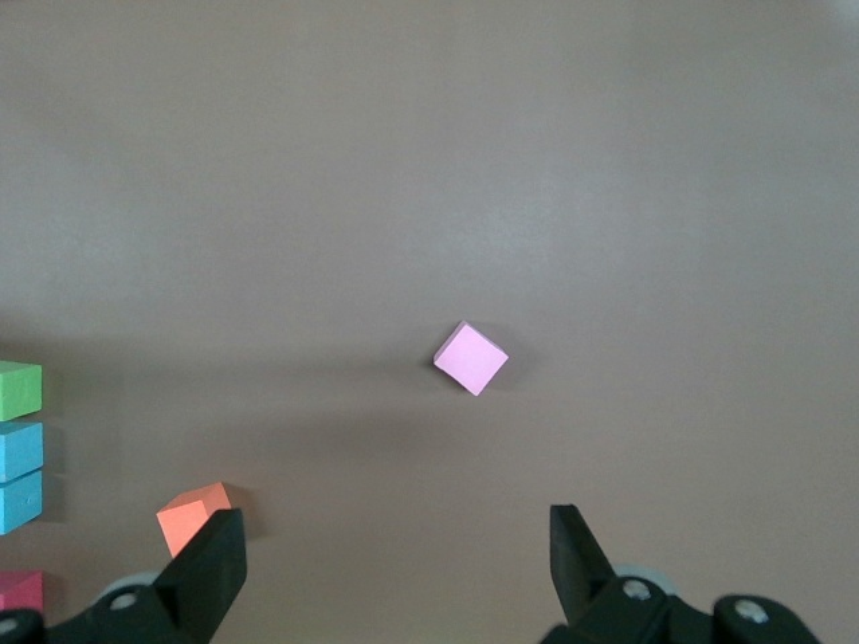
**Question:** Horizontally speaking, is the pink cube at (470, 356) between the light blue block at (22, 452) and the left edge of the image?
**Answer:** no

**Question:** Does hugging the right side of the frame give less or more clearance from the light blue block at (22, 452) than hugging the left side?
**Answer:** more

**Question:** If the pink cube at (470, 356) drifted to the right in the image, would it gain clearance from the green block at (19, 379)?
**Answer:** yes

